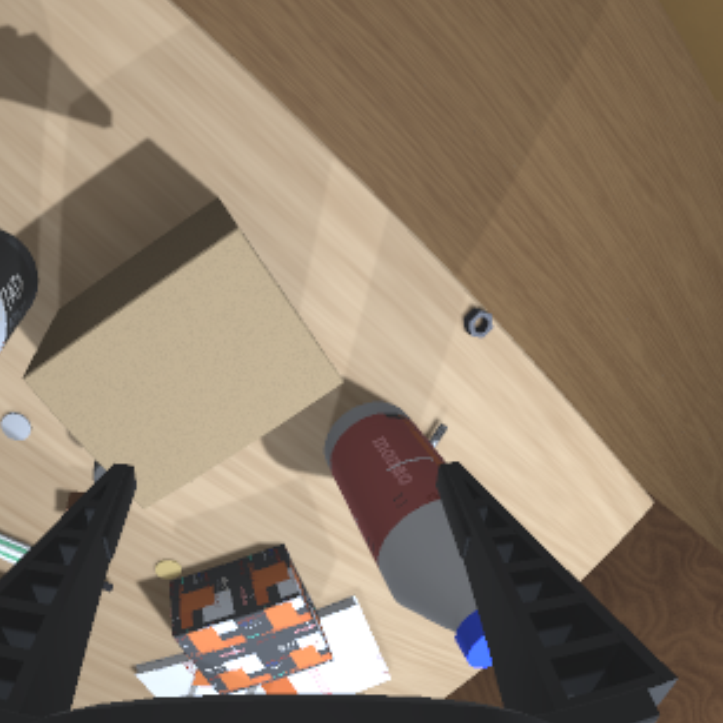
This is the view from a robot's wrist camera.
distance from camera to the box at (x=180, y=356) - 8.6 inches
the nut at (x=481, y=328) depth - 14.3 inches
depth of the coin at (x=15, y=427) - 11.6 inches
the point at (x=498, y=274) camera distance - 46.4 inches
